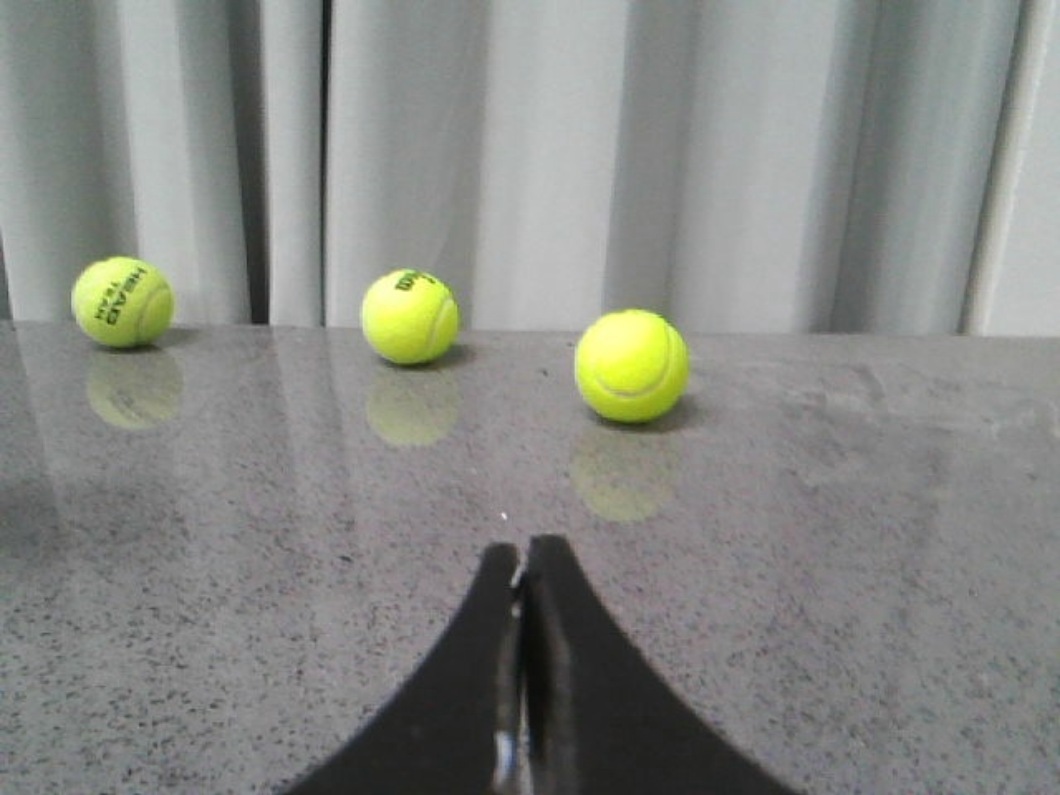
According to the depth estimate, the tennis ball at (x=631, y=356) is 0.45 meters from the camera.
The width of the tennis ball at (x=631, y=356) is 0.06 meters.
